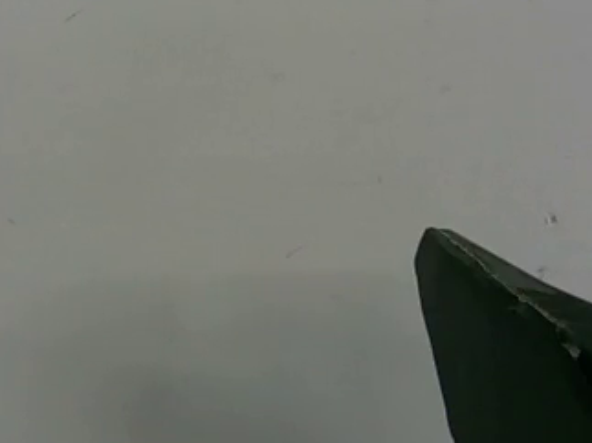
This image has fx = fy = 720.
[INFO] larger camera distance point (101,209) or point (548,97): Point (101,209)
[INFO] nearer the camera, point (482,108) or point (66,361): Point (482,108)
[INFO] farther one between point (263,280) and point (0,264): Point (0,264)
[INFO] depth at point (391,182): 26 cm
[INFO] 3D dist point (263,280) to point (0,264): 14 cm
